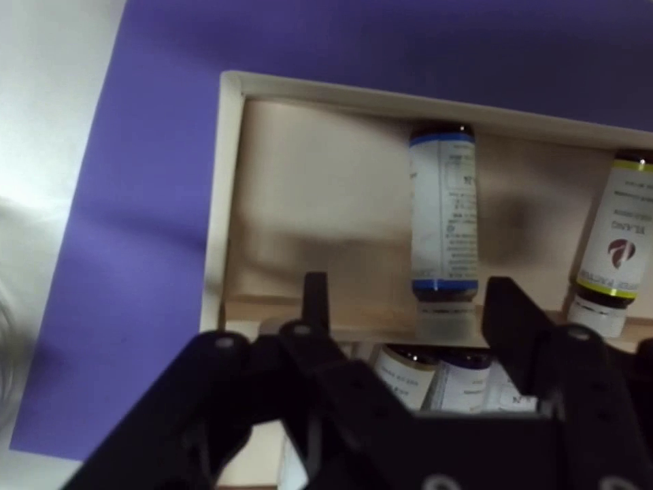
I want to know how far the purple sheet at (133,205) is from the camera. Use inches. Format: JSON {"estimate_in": 7.4}
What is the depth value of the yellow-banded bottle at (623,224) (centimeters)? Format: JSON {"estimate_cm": 20.5}
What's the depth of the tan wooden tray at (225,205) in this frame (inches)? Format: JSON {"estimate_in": 6.8}
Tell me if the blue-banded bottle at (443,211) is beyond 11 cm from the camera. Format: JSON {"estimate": true}
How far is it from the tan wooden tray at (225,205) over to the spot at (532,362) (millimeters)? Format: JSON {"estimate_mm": 108}
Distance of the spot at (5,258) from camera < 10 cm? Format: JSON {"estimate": false}
